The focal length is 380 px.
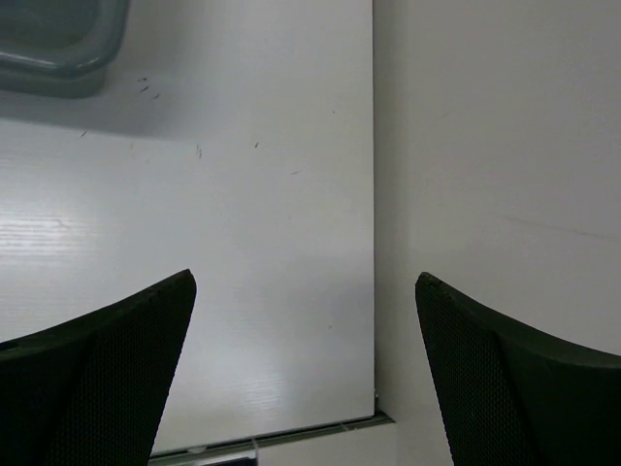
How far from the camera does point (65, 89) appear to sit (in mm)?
386

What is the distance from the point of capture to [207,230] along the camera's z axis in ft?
1.433

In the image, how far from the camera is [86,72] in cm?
27.7

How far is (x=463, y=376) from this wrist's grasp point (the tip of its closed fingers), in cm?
6.9

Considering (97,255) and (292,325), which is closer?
(97,255)

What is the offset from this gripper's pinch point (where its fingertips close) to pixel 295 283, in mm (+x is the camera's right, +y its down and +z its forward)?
(-24, 47, 324)

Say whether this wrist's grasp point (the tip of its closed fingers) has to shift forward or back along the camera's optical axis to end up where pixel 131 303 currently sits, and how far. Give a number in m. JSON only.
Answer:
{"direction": "back", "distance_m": 0.041}

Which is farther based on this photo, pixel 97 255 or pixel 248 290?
pixel 248 290

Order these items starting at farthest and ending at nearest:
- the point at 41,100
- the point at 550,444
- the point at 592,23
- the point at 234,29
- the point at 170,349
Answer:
the point at 234,29
the point at 41,100
the point at 592,23
the point at 170,349
the point at 550,444

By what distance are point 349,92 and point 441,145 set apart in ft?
0.515

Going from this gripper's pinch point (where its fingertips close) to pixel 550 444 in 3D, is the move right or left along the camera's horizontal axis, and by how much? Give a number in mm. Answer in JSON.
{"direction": "right", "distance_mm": 46}

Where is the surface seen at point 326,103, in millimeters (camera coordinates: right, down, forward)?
(10, -167, 500)

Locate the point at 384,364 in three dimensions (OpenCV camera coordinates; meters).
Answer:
(0.088, 0.181, 0.513)

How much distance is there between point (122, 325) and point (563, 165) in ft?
1.054

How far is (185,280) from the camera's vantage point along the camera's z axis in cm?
14.1

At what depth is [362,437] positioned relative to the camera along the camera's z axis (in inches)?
19.25

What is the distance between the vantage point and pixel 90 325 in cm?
9.1

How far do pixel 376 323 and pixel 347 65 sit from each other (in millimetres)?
352

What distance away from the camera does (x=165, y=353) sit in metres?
0.121

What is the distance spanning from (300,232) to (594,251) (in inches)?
11.96

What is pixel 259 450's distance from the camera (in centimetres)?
44.1

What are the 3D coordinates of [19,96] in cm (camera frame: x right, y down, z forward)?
(-29.6, -13.2, 37.3)

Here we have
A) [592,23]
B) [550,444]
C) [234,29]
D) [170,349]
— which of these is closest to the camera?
[550,444]

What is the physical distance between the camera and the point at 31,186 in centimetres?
37.5

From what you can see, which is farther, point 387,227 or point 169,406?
point 387,227

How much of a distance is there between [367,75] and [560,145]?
296mm

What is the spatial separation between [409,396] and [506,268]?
0.731 feet
